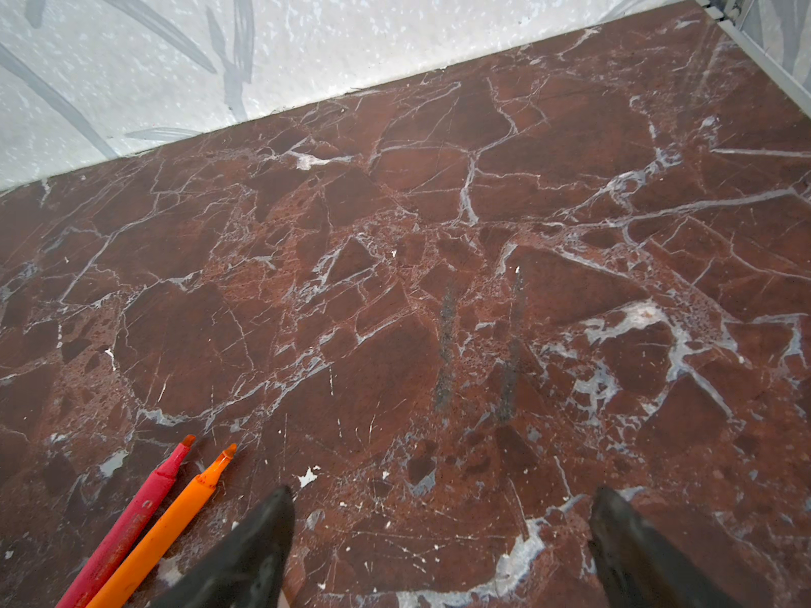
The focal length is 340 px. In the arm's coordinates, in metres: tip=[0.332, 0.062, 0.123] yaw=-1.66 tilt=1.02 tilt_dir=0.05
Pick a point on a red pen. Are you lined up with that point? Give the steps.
Red pen: at (111, 552)
Spot straight below the gripper: (478, 512)
Offset right in the picture ≈ -0.226 m
Offset up in the picture ≈ -0.017 m
Picture right, in the arm's axes = (cos(yaw), sin(yaw)) = (cos(-1.66), sin(-1.66)) = (-0.089, -0.996)
Picture up, in the arm's axes = (-sin(yaw), cos(yaw)) = (0.996, -0.089)
Move = offset right × picture right + offset up × picture up = -0.226 × (-0.089, -0.996) + (-0.017) × (0.996, -0.089) = (0.003, 0.227) m
Goal = tip + move = (0.332, 0.062) + (0.003, 0.227) = (0.335, 0.289) m
Distance to move = √(0.003² + 0.227²) = 0.227 m
Lined up (within 0.02 m)? 0.227 ≥ 0.02, so no
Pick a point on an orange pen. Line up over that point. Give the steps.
Orange pen: at (152, 547)
Spot straight below the gripper: (478, 512)
Offset right in the picture ≈ -0.198 m
Offset up in the picture ≈ -0.016 m
Picture right, in the arm's axes = (cos(yaw), sin(yaw)) = (cos(-1.66), sin(-1.66)) = (-0.089, -0.996)
Picture up, in the arm's axes = (-sin(yaw), cos(yaw)) = (0.996, -0.089)
Move = offset right × picture right + offset up × picture up = -0.198 × (-0.089, -0.996) + (-0.016) × (0.996, -0.089) = (0.002, 0.199) m
Goal = tip + move = (0.332, 0.062) + (0.002, 0.199) = (0.334, 0.261) m
Distance to move = √(0.002² + 0.199²) = 0.199 m
Already lined up (within 0.02 m)? 0.199 ≥ 0.02, so no
